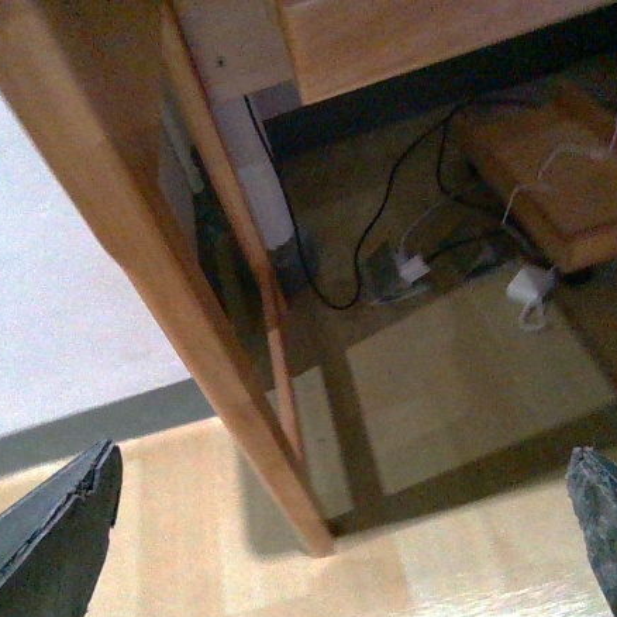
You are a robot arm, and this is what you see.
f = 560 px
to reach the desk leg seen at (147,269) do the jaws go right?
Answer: no
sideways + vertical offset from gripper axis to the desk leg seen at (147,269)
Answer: 100 mm left and 64 mm down
